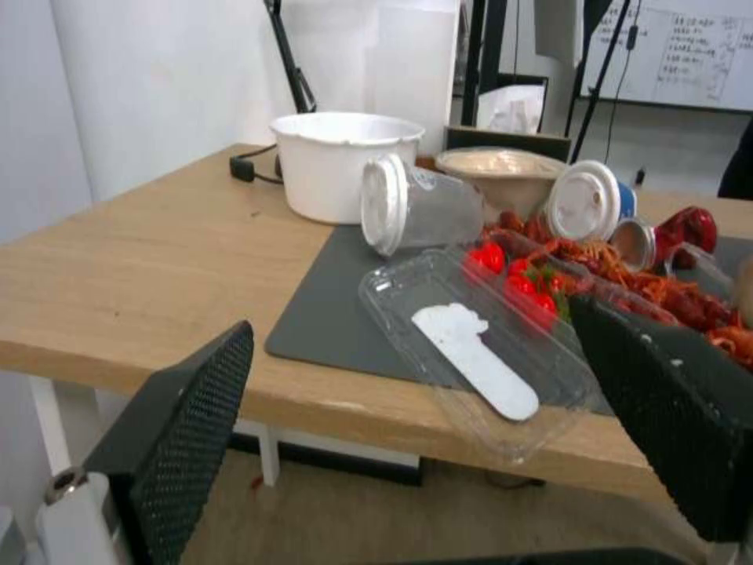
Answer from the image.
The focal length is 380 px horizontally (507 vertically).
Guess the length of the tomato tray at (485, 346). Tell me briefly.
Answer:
My estimate is 190 mm.
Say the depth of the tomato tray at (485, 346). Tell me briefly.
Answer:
The depth is 309 mm.
